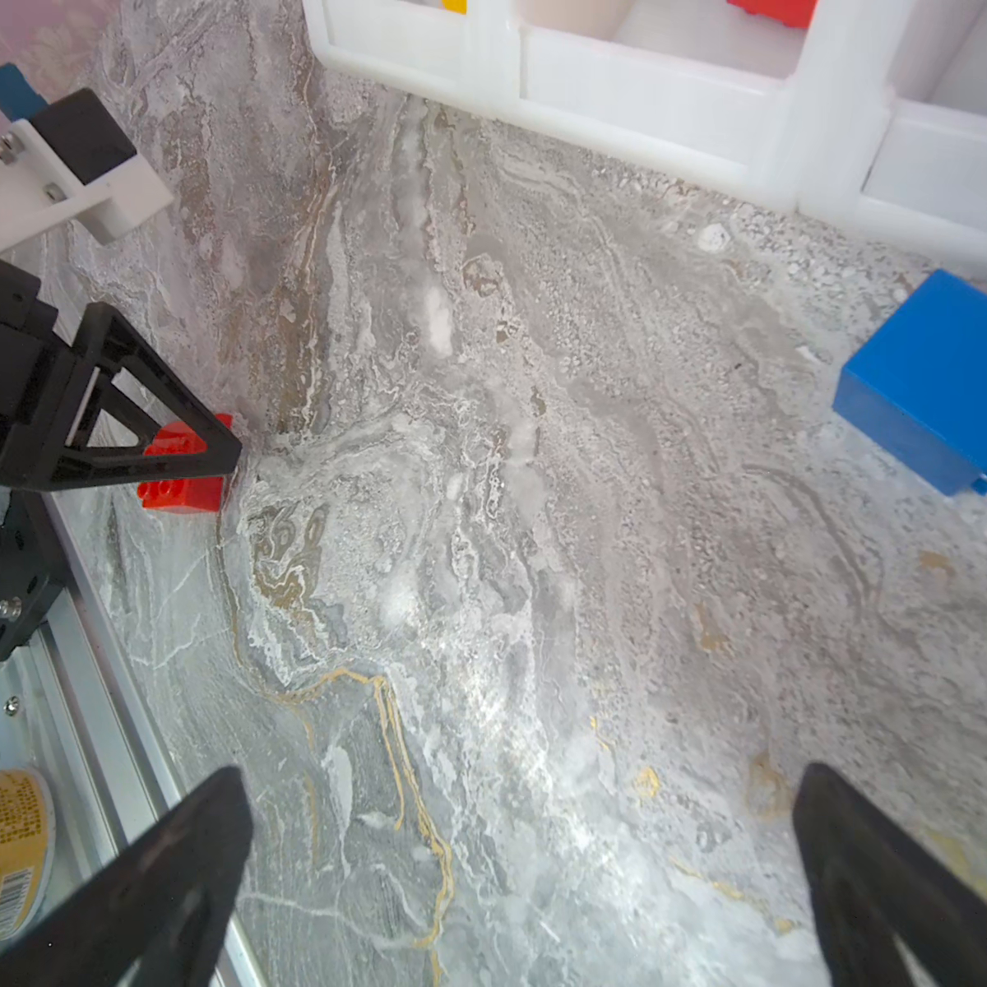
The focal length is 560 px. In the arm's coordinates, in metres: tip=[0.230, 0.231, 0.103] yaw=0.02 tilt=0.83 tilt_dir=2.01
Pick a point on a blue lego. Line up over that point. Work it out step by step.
Blue lego: pixel (959, 388)
Where the gripper would land: (631, 725)
Offset right in the image ≈ 0.090 m
Offset up in the image ≈ 0.076 m
Image right, in the arm's axes = (cos(yaw), sin(yaw)) = (cos(0.02), sin(0.02)) = (1.000, 0.020)
Image up, in the arm's axes = (-sin(yaw), cos(yaw)) = (-0.020, 1.000)
Move = offset right × image right + offset up × image up = 0.090 × (1.000, 0.020) + 0.076 × (-0.020, 1.000) = (0.088, 0.078) m
Goal = tip + move = (0.230, 0.231) + (0.088, 0.078) = (0.318, 0.309) m
Length of the move = √(0.088² + 0.078²) = 0.118 m
Lined up before the move (within 0.02 m)? 0.118 ≥ 0.02, so no
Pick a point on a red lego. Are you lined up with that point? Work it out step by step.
Red lego: pixel (164, 498)
Where the gripper would land: (631, 725)
Offset right in the image ≈ -0.216 m
Offset up in the image ≈ 0.088 m
Image right, in the arm's axes = (cos(yaw), sin(yaw)) = (cos(0.02), sin(0.02)) = (1.000, 0.020)
Image up, in the arm's axes = (-sin(yaw), cos(yaw)) = (-0.020, 1.000)
Move = offset right × image right + offset up × image up = -0.216 × (1.000, 0.020) + 0.088 × (-0.020, 1.000) = (-0.218, 0.084) m
Goal = tip + move = (0.230, 0.231) + (-0.218, 0.084) = (0.012, 0.315) m
Length of the move = √((-0.218)² + 0.084²) = 0.234 m
Lined up (within 0.02 m)? 0.234 ≥ 0.02, so no
